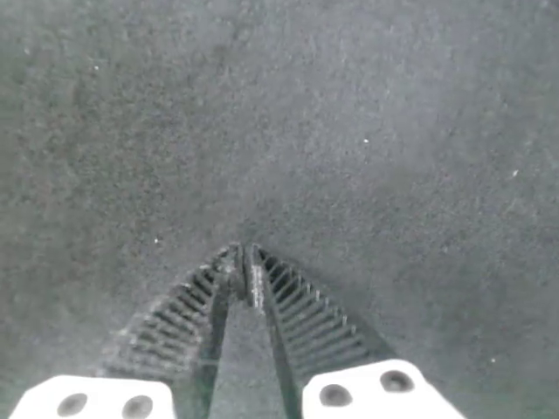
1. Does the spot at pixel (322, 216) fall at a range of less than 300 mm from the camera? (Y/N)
Y
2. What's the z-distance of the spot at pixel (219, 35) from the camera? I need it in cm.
Roughly 11.1 cm
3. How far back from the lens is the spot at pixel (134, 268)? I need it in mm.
Roughly 124 mm
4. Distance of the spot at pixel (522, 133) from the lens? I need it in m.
Roughly 0.121 m
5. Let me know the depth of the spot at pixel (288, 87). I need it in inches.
Roughly 4.5 in
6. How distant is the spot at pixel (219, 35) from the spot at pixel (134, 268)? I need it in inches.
Roughly 2.9 in
